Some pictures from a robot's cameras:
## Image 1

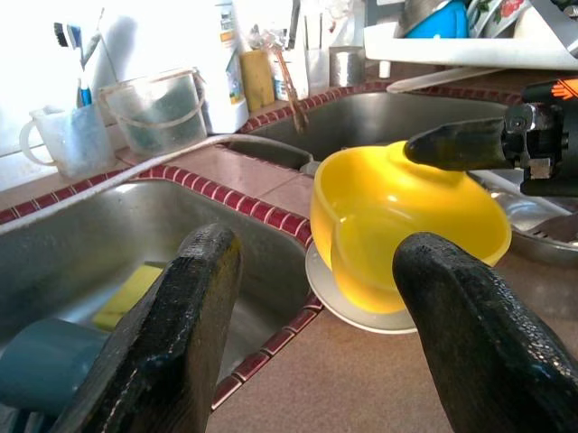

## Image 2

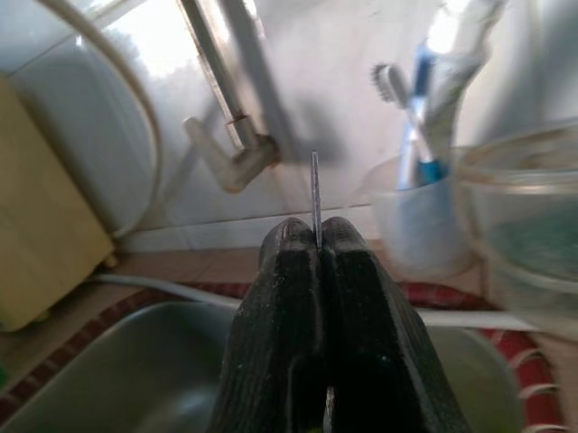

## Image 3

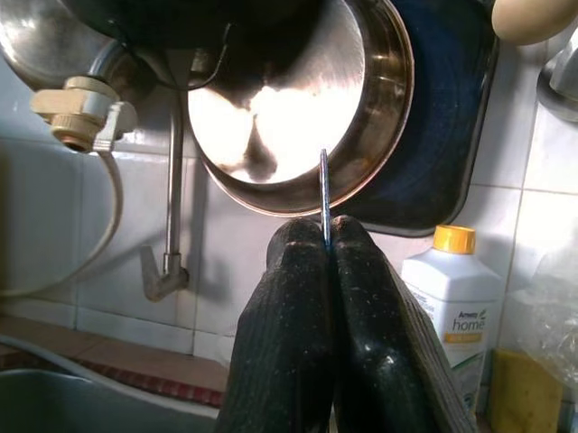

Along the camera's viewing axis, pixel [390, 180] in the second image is 26 centimetres out.
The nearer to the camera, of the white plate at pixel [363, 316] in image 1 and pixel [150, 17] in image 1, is the white plate at pixel [363, 316] in image 1.
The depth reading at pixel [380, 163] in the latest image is 37 centimetres.
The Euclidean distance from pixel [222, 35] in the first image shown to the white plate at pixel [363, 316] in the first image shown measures 42 centimetres.
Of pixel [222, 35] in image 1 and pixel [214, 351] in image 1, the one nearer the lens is pixel [214, 351] in image 1.
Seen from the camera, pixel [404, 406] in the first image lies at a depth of 17 centimetres.
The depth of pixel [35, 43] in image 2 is 41 centimetres.
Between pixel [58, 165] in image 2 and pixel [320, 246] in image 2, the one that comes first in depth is pixel [320, 246] in image 2.
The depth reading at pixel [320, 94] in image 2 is 30 centimetres.
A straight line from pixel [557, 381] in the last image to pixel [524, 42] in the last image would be 35 centimetres long.
